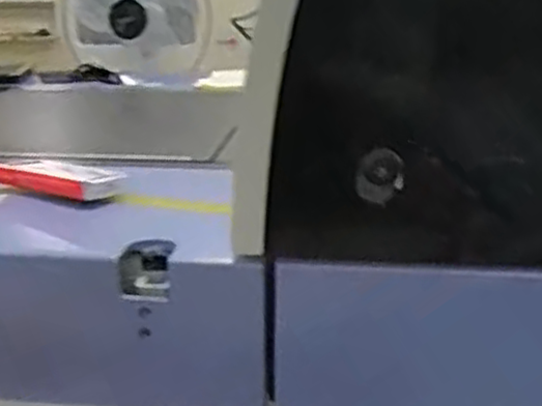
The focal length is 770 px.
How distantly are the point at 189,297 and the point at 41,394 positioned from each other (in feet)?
0.588

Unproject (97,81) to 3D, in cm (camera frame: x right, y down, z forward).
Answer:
(-44.4, -31.3, 195.5)

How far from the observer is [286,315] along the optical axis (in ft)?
2.247

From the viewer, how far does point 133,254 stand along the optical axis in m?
0.728

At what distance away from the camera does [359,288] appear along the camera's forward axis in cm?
67.7

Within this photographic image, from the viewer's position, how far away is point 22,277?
2.293 ft

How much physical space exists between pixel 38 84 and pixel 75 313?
134.0 cm

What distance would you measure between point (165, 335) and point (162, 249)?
8.4cm

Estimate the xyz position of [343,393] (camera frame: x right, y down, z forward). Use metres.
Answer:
(0.070, 0.183, 0.739)

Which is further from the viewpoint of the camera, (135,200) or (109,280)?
(135,200)

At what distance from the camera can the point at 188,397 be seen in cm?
72.9

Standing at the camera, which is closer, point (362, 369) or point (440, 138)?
point (362, 369)

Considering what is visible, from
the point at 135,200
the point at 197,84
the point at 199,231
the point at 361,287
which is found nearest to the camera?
the point at 361,287

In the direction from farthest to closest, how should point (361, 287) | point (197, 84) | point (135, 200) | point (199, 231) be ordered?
point (197, 84)
point (135, 200)
point (199, 231)
point (361, 287)

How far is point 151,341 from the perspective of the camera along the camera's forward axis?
704mm

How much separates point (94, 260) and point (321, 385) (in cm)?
24.5

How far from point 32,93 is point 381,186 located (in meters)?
1.445

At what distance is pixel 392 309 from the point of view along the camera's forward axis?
0.692m

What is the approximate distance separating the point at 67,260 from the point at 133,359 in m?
0.111

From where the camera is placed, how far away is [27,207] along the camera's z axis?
84.4 centimetres

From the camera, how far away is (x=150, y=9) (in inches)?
91.36

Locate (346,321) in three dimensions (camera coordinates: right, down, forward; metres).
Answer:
(0.068, 0.107, 0.696)

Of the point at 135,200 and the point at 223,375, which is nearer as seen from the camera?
the point at 223,375
